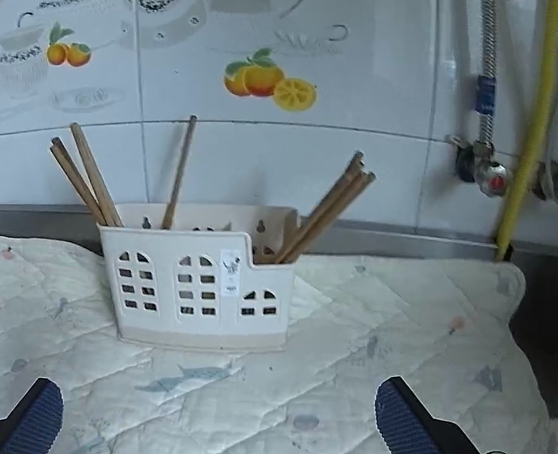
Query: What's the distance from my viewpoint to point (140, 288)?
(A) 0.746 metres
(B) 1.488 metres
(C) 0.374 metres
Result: (C) 0.374 metres
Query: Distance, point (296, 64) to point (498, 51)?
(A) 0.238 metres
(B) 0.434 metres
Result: (A) 0.238 metres
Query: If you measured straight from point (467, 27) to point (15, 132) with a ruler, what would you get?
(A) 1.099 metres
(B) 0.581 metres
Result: (B) 0.581 metres
